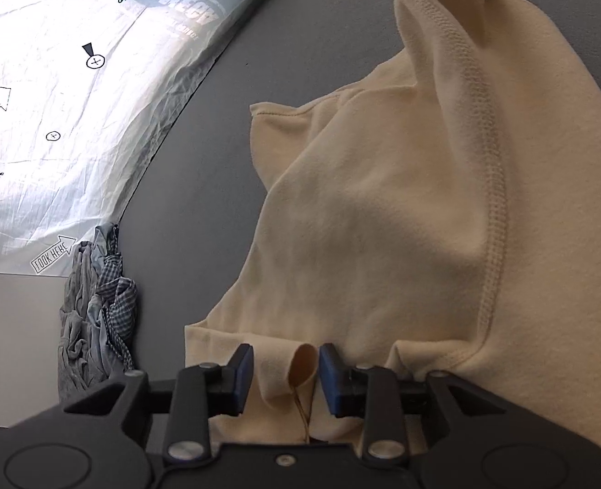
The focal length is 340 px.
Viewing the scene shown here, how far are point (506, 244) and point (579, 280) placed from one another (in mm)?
26

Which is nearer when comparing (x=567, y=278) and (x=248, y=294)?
(x=567, y=278)

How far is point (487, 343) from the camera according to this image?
0.283ft

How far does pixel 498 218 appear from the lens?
91 millimetres

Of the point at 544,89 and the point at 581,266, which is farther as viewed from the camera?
the point at 544,89

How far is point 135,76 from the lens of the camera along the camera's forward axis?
0.404m

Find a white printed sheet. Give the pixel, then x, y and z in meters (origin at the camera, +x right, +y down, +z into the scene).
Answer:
(43,100), at (-0.377, -0.223, 0.369)

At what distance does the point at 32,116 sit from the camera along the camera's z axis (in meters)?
0.387

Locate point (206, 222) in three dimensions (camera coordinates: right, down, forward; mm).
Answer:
(-89, -21, 315)

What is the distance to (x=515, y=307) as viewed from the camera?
8.2 centimetres

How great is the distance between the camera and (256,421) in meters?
0.141

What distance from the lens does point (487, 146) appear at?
0.095 meters

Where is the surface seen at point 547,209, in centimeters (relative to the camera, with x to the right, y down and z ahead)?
(7.8, -1.3, 8.7)

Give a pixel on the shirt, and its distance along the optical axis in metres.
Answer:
(397,223), 0.114 metres

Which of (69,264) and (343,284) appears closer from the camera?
(343,284)

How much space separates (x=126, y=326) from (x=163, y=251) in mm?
163

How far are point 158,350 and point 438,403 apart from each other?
1.288 ft

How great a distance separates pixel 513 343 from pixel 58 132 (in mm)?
629

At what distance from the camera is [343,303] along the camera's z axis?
0.142 meters
